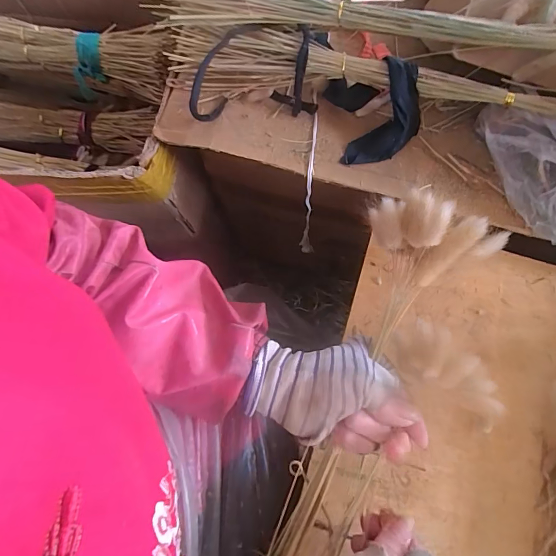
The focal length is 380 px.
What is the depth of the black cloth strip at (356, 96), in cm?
38.8
